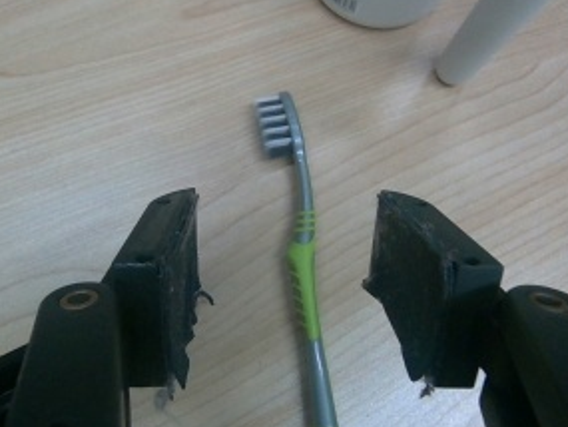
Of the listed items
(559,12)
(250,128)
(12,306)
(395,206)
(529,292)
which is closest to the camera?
(529,292)

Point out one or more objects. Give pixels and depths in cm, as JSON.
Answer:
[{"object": "green-and-grey toothbrush", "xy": [305, 272], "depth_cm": 16.8}]

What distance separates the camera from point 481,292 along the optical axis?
0.257 ft

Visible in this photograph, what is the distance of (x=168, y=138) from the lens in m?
0.19

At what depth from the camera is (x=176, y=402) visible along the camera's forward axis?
0.16 m

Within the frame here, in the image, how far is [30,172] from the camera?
0.581 feet

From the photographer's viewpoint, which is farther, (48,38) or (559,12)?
(559,12)

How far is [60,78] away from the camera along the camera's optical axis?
7.53 inches

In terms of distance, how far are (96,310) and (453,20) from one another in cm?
22.8

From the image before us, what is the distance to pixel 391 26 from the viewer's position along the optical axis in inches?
8.52

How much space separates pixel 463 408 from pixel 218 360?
95mm

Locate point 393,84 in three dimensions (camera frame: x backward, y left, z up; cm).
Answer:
(-21.1, -5.2, 6.1)

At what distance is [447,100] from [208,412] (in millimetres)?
174

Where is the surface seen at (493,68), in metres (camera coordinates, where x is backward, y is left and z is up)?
(-0.220, -0.102, 0.071)

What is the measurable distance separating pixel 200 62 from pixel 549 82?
0.17 m

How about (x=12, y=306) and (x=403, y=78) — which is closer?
(x=12, y=306)

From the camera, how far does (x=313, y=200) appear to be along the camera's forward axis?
189 mm

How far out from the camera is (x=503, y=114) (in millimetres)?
213
